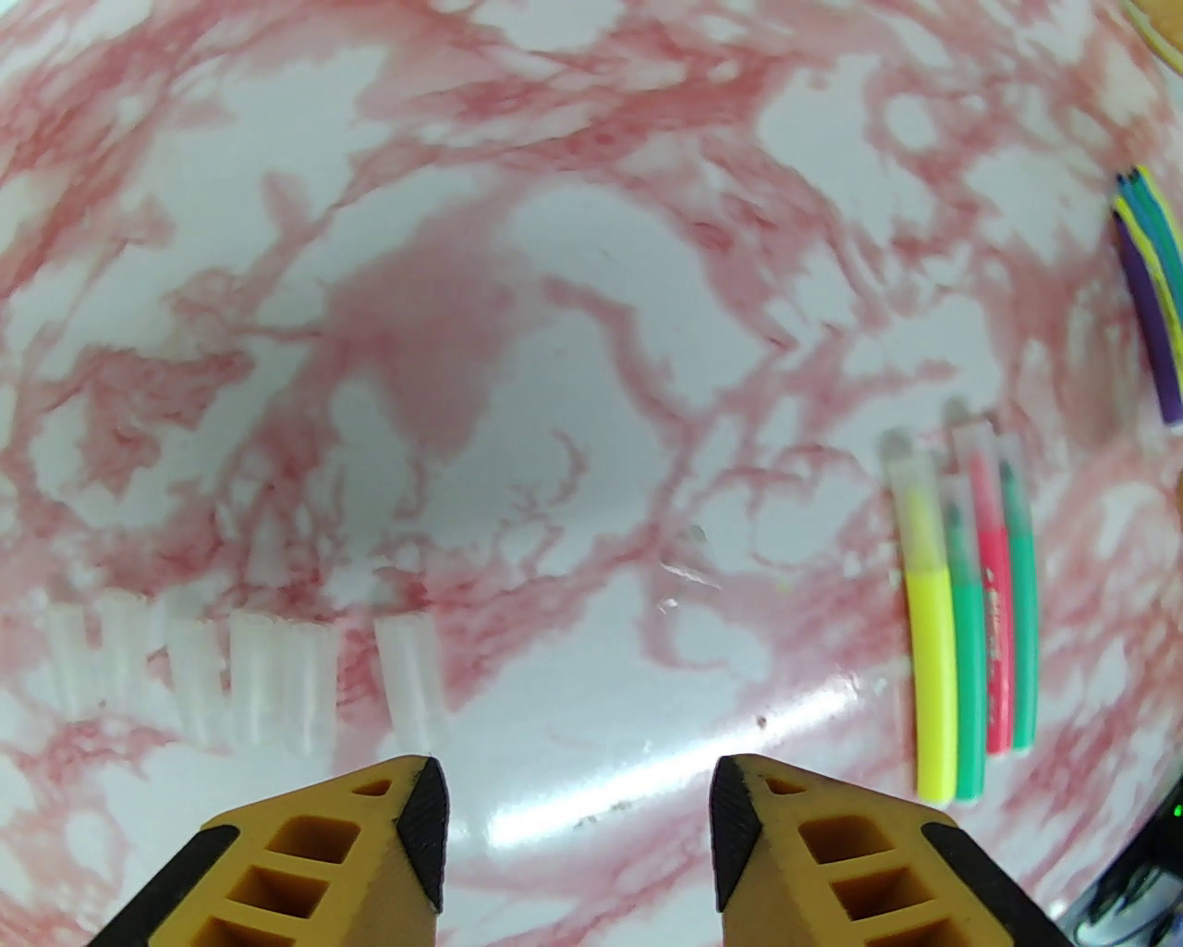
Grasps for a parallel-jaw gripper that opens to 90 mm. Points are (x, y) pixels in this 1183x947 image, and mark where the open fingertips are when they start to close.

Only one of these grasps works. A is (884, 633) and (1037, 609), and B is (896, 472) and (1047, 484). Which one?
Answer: A

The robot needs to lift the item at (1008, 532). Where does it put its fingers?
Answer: [[875, 616], [1036, 536]]

